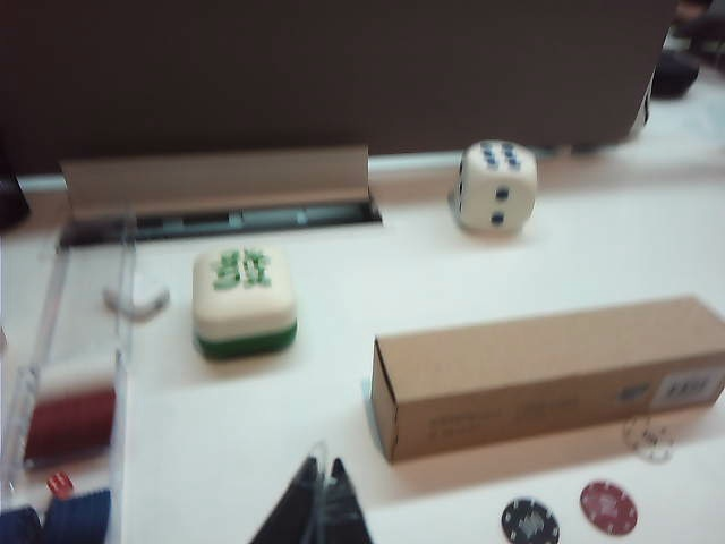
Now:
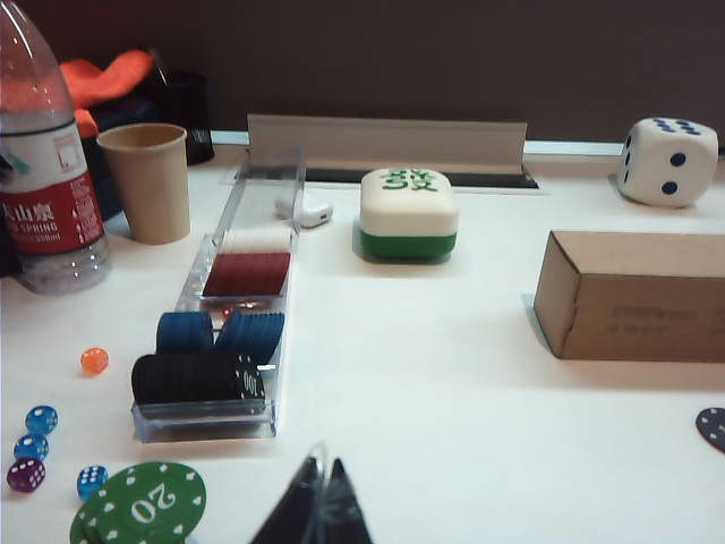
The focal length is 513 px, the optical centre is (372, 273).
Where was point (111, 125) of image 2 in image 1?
out of view
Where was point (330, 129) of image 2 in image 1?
[160, 173]
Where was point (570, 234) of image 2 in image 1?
[392, 341]
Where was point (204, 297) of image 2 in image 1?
[27, 462]
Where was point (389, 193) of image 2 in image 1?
[220, 295]
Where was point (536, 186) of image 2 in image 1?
[380, 219]
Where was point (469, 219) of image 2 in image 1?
[312, 280]
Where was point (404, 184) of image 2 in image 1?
[237, 277]
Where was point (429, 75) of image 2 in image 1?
[262, 105]
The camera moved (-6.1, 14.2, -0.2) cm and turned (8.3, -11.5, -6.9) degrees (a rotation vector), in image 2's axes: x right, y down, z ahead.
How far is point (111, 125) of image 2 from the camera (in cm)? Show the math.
Same point in image 1: out of view, so can't triangulate
Depth by eye ≈ 50.8 cm
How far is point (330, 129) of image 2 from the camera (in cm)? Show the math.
Same point in image 1: (160, 173)
Lens distortion: small
Without the rotation = (160, 173) rotated by (-8.3, 11.5, 6.9) degrees = (283, 235)
Shift in y = 235 - 129 = 106 px
Pixels from centre = 235 - 273 = -38 px
Depth = (focal length · move down - pixels from centre · move ahead) / shift = (513 · 14.2 - (-38) · (-0.2)) / 106 = (7284.6 - 7.6) / 106 = 7277 / 106 = 68.7 cm
